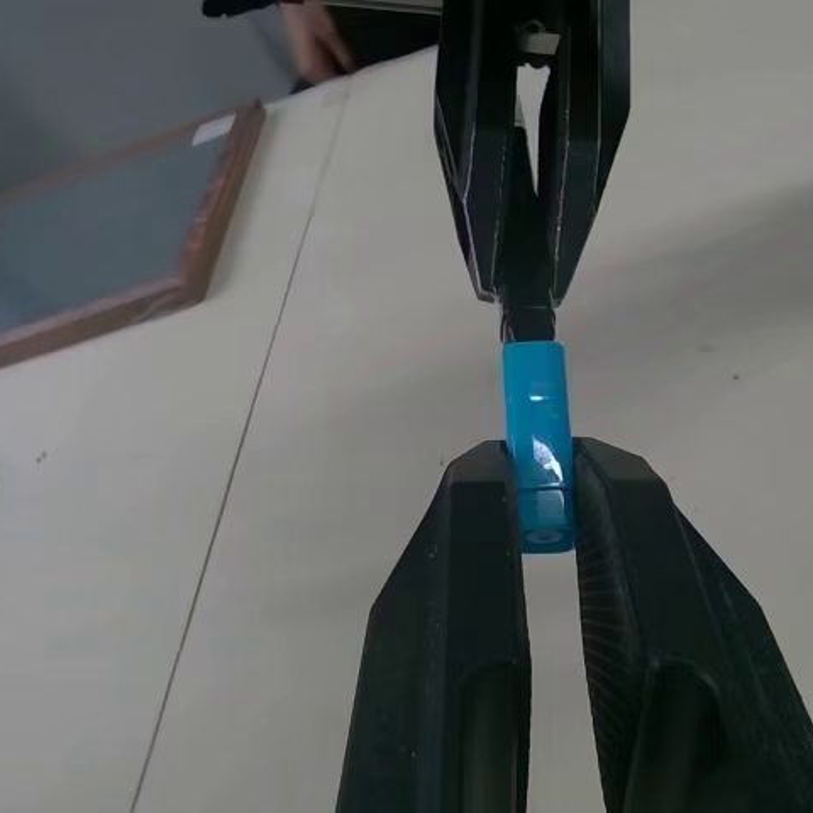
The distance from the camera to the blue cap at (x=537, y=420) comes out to 99 mm.
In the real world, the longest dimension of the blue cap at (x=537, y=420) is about 32 mm.
